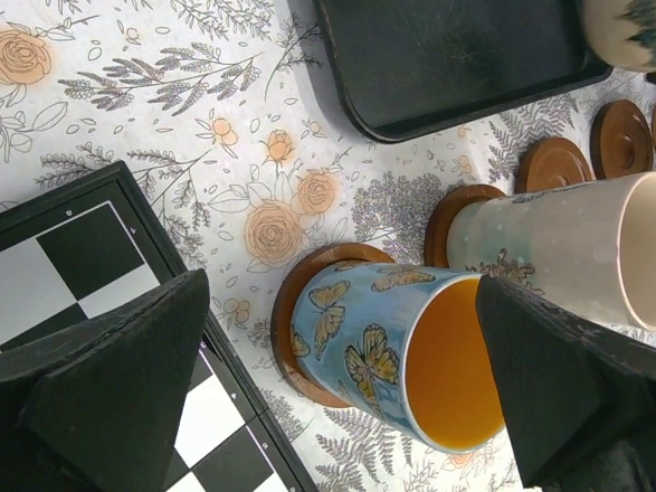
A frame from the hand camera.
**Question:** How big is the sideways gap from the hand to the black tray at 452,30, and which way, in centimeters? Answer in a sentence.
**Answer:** Lining my fingers up with the black tray at 452,30 takes a sideways move of 8.4 cm right.

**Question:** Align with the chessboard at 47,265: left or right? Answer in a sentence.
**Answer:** For alignment with the chessboard at 47,265, the direction of travel is left.

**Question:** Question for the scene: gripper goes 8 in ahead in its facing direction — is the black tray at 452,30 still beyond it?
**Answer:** Yes.

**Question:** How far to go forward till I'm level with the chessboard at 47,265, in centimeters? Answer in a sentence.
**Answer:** The axial distance from the jaws to the chessboard at 47,265 is 4.7 cm.

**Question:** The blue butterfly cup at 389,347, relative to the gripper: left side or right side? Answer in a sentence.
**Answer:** Measured against the claw, the blue butterfly cup at 389,347 lies right.

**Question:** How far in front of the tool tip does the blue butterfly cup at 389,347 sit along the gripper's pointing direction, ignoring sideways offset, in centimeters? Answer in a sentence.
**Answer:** Along where the gripper points, the separation between its tips and the blue butterfly cup at 389,347 is 1.4 cm.

